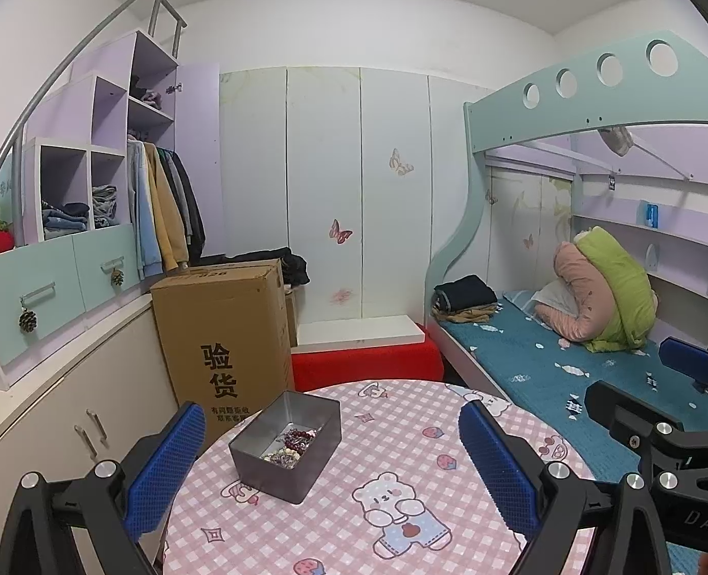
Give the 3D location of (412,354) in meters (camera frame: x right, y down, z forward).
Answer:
(0.293, 0.332, 1.534)

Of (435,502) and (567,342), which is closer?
(435,502)

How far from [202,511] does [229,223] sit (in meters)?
1.542

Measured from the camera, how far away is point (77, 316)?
65.0cm

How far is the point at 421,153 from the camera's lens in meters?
1.652

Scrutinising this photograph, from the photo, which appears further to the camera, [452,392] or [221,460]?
[452,392]

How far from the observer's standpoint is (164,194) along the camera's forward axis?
109.8cm

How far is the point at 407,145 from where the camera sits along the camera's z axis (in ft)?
5.358

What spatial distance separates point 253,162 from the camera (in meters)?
1.545

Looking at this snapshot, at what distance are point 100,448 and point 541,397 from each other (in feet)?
4.523

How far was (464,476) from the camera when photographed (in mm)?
345

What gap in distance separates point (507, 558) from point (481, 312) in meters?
1.494

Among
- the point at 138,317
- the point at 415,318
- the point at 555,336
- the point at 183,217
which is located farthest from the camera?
the point at 415,318

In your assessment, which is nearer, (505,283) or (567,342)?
(567,342)

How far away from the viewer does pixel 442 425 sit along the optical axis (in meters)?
0.454

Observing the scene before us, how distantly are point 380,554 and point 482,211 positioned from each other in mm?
1859

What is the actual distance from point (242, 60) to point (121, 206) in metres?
1.101

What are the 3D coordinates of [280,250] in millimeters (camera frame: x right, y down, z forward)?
(-337, -173, 1430)

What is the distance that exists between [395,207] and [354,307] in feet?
2.025

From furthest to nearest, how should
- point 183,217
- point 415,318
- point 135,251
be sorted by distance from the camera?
1. point 415,318
2. point 183,217
3. point 135,251

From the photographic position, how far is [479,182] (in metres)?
1.697

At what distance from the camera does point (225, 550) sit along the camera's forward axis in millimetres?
232

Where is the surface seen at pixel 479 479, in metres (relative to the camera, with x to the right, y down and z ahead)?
(0.169, 0.246, 0.334)
